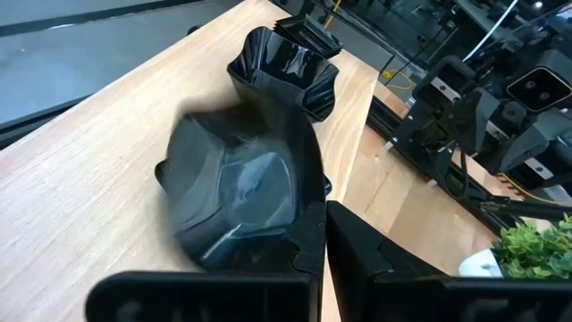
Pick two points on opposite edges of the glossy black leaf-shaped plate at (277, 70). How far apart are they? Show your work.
True span ≈ 9.3 cm
Edges: (239, 55), (334, 103)
Span in the image = √((334 - 239)² + (103 - 55)²) = 106 px
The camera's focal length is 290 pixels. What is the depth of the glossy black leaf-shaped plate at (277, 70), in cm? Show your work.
Depth = focal length × true span / span in the image = 290 × 9.3 / 106 = 25.4 cm
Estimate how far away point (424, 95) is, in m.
0.365
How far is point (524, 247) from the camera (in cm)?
36.0
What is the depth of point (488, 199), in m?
0.545
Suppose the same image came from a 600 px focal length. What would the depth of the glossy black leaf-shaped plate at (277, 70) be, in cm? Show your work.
Depth = focal length × true span / span in the image = 600 × 9.3 / 106 = 52.6 cm
